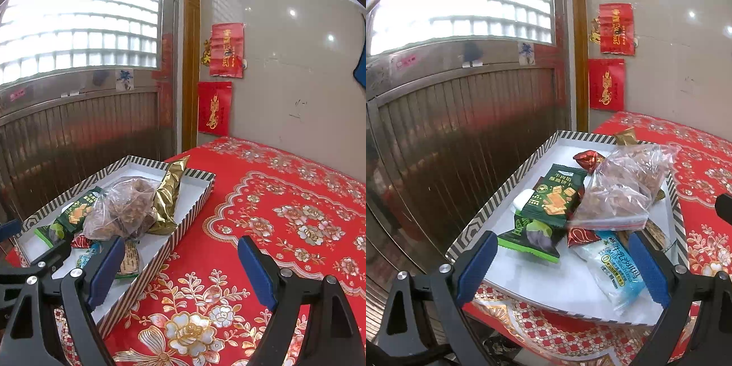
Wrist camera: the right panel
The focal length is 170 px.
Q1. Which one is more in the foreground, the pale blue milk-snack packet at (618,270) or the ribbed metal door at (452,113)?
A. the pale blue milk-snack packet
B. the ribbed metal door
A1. A. the pale blue milk-snack packet

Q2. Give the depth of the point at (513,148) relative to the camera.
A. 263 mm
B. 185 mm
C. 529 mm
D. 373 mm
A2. C. 529 mm

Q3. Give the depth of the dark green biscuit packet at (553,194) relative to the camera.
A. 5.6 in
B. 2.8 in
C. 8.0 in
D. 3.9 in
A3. C. 8.0 in

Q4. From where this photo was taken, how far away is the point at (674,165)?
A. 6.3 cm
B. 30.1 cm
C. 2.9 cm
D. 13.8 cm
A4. B. 30.1 cm

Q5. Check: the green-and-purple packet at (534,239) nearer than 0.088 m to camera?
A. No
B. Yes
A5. A. No

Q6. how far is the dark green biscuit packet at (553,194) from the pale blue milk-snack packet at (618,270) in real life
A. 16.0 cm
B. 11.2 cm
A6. B. 11.2 cm

